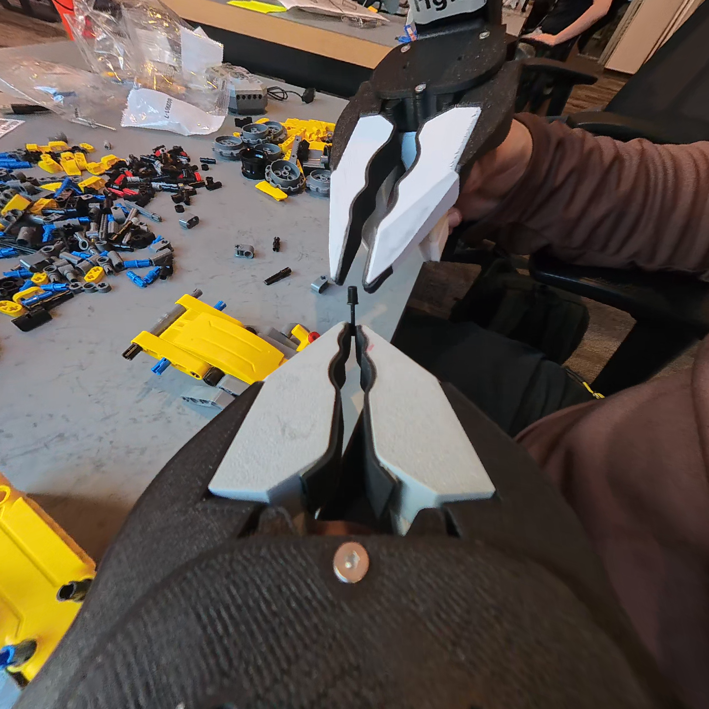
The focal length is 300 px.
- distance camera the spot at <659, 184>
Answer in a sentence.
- From the look of it, the spot at <659, 184> is 24.7 cm from the camera.
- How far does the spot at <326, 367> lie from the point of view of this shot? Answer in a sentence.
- In this image, the depth of the spot at <326, 367> is roughly 10.1 cm.
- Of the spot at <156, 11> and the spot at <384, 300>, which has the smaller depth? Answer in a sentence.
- Between the spot at <156, 11> and the spot at <384, 300>, the one that comes first in depth is the spot at <384, 300>.
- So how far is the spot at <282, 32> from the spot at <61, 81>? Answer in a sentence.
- The vector from the spot at <282, 32> to the spot at <61, 81> has a length of 37.2 cm.
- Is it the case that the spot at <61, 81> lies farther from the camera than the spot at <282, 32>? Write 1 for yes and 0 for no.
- 0
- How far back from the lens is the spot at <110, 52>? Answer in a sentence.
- From the viewpoint of this photo, the spot at <110, 52> is 37.5 cm away.
